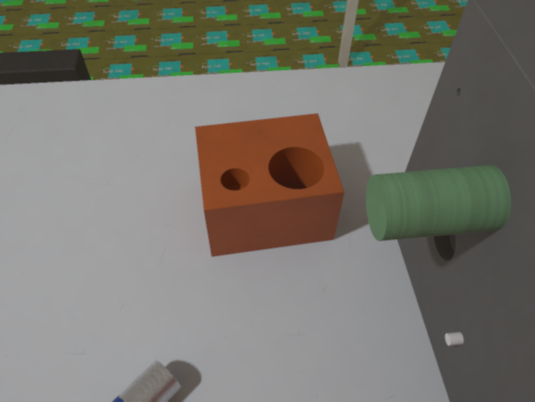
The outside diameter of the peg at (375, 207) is 1.4 in.
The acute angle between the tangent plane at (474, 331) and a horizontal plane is 90 degrees.
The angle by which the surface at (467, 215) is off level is 62 degrees.
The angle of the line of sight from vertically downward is 37 degrees.
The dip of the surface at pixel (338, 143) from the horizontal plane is 0 degrees.
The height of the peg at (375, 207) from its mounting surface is 2.5 in.
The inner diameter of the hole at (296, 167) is 1.7 in.
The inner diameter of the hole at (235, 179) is 0.9 in.
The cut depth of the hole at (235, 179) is 0.8 in.
